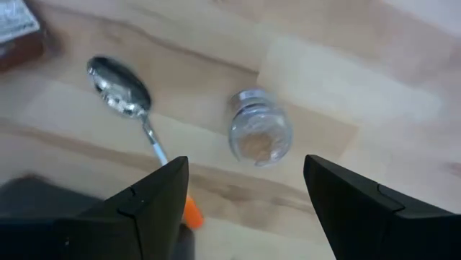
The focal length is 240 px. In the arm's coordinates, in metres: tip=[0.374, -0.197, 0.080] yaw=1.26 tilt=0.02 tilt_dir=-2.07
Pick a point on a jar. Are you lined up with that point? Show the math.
Jar: at (261, 129)
Spot straight below the gripper: (246, 130)
Gap right in the image ≈ 0.010 m
Gap up in the image ≈ 0.001 m
Image right, in the arm's axes = (cos(yaw), sin(yaw)) = (cos(1.26), sin(1.26)) = (0.306, 0.952)
Image up, in the arm's axes = (-sin(yaw), cos(yaw)) = (-0.952, 0.306)
Move = gap right × image right + gap up × image up = 0.010 × (0.306, 0.952) + 0.001 × (-0.952, 0.306) = (0.002, 0.010) m
New position = tip + move = (0.374, -0.197) + (0.002, 0.010) = (0.376, -0.187) m
Length of the move = √(0.002² + 0.010²) = 0.010 m
Lined up (within 0.02 m)? 0.010 < 0.02, so yes
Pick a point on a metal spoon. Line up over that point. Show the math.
Metal spoon: at (122, 90)
Spot straight below the gripper: (246, 130)
Gap right in the image ≈ -0.086 m
Gap up in the image ≈ 0.023 m
Image right, in the arm's axes = (cos(yaw), sin(yaw)) = (cos(1.26), sin(1.26)) = (0.306, 0.952)
Image up, in the arm's axes = (-sin(yaw), cos(yaw)) = (-0.952, 0.306)
Move = gap right × image right + gap up × image up = -0.086 × (0.306, 0.952) + 0.023 × (-0.952, 0.306) = (-0.048, -0.075) m
New position = tip + move = (0.374, -0.197) + (-0.048, -0.075) = (0.326, -0.272) m
Length of the move = √((-0.048)² + (-0.075)²) = 0.089 m
Already lined up (within 0.02 m)? 0.089 ≥ 0.02, so no
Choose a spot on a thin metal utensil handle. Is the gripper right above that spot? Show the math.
Thin metal utensil handle: at (148, 128)
Spot straight below the gripper: (246, 130)
Gap right in the image ≈ -0.078 m
Gap up in the image ≈ -0.012 m
Image right, in the arm's axes = (cos(yaw), sin(yaw)) = (cos(1.26), sin(1.26)) = (0.306, 0.952)
Image up, in the arm's axes = (-sin(yaw), cos(yaw)) = (-0.952, 0.306)
Move = gap right × image right + gap up × image up = -0.078 × (0.306, 0.952) + (-0.012) × (-0.952, 0.306) = (-0.012, -0.078) m
New position = tip + move = (0.374, -0.197) + (-0.012, -0.078) = (0.362, -0.275) m
Length of the move = √((-0.012)² + (-0.078)²) = 0.079 m
Lined up (within 0.02 m)? 0.079 ≥ 0.02, so no
